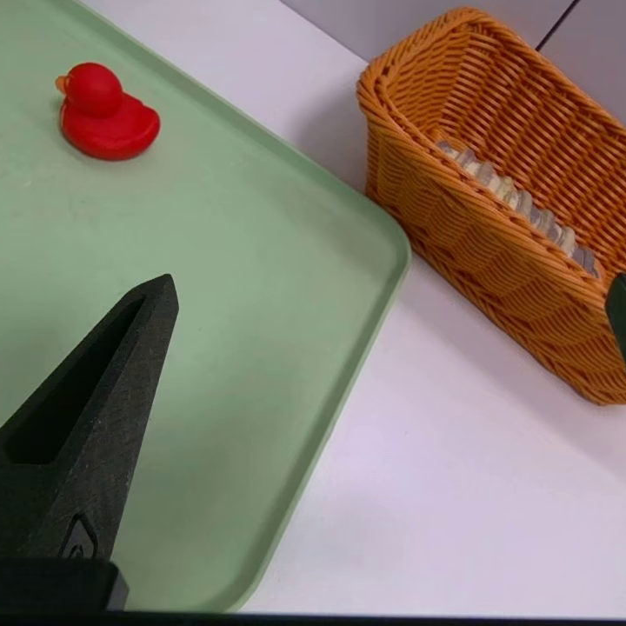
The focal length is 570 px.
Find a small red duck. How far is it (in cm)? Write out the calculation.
Pixel: (110, 127)
Edge pixels: (73, 144), (122, 90)
Size in pixels = √((122 − 73)² + (144 − 90)²) = 73 px
Physical size ≈ 3.8 cm
Depth = focal length × physical size ÷ size in pixels = 570 × 3.8 ÷ 73 = 29.7 cm
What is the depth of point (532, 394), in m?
0.36
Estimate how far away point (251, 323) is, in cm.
29.7
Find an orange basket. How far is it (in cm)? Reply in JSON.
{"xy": [462, 85], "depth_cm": 43.2}
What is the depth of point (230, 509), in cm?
24.6
